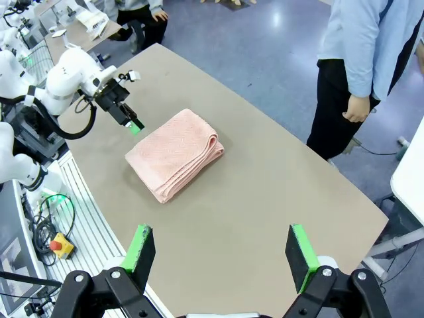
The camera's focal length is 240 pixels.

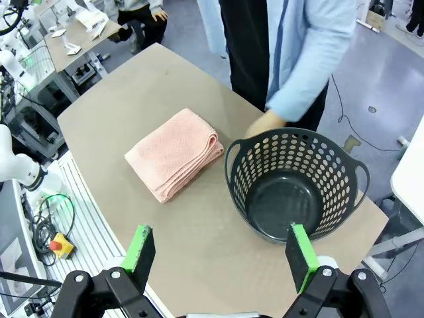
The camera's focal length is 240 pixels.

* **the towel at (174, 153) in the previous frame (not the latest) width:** 9.5 inches
